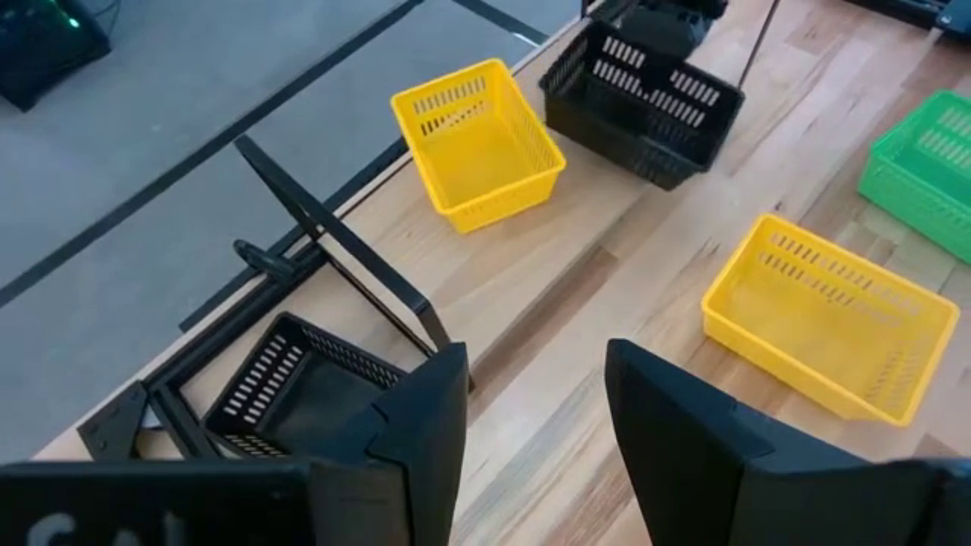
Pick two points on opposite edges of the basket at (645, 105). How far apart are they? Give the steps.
Actual size ≈ 16.8 cm
Edge pixels: (552, 64), (721, 148)
Size in the image = √((721 - 552)² + (148 - 64)²) = 189 px
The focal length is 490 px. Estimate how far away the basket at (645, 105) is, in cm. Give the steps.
Distance = focal length × actual size / size in the image = 490 × 16.8 / 189 = 43.6 cm
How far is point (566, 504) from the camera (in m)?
0.38
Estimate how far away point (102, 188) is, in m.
1.84
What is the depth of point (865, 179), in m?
0.46
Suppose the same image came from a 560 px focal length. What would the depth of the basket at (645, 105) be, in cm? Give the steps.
Distance = focal length × actual size / size in the image = 560 × 16.8 / 189 = 49.8 cm
